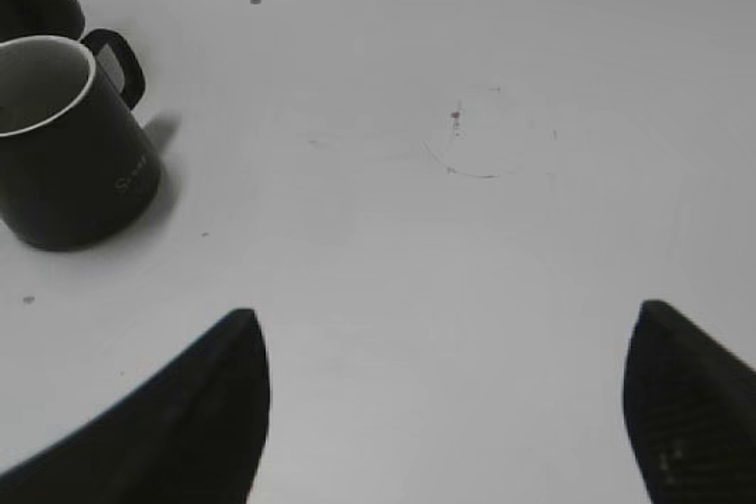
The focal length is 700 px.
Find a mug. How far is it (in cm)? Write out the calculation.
Location: (80, 168)
Edges: (80, 43), (80, 246)
Apparent size = 246 − 43 = 203 px
True size ≈ 11.2 cm
Depth = focal length × true size / apparent size = 700 × 11.2 / 203 = 38.6 cm
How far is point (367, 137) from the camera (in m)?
0.457
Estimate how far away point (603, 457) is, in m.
0.324
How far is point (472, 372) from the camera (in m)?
0.352
